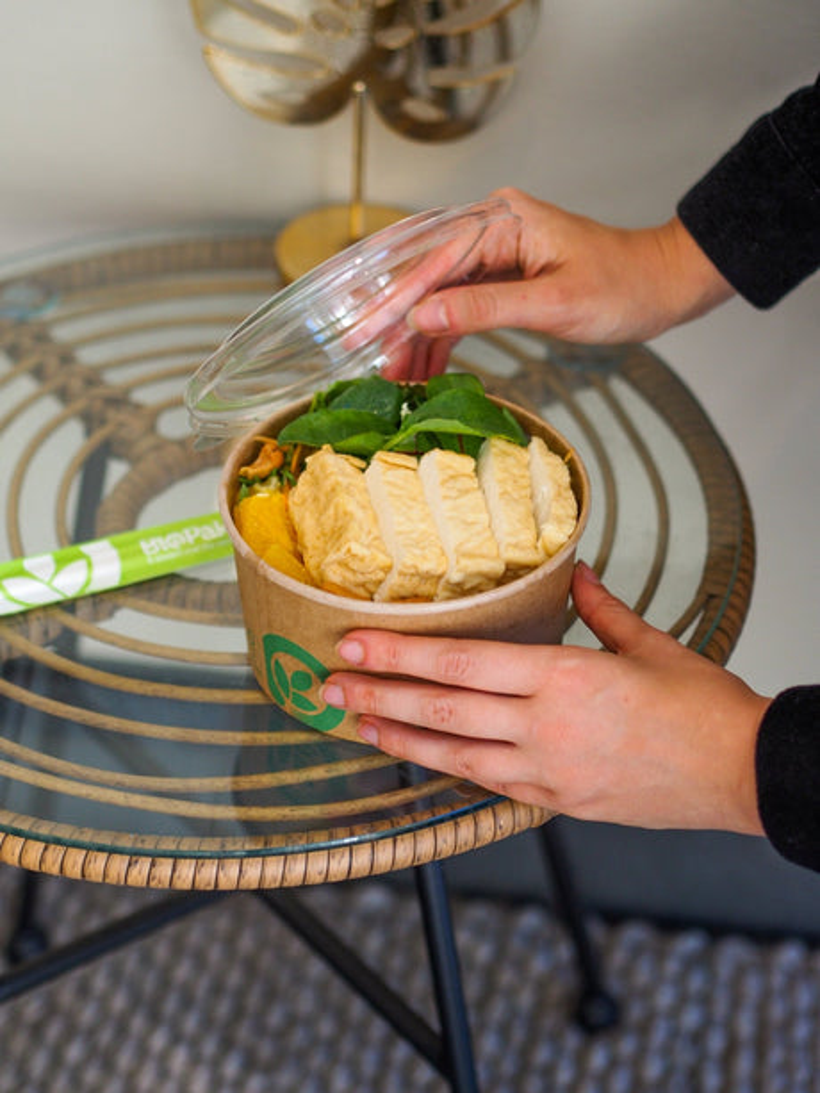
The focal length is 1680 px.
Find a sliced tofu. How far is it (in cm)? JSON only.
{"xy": [405, 528], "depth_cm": 65.3}
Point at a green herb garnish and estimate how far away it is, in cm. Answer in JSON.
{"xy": [403, 418], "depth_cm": 71.4}
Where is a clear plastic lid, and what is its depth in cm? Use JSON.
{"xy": [336, 320], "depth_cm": 75.4}
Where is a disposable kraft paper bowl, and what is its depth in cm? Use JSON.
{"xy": [327, 617], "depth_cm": 63.7}
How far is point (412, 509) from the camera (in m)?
0.662
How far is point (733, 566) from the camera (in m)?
0.780
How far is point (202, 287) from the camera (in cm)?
99.2
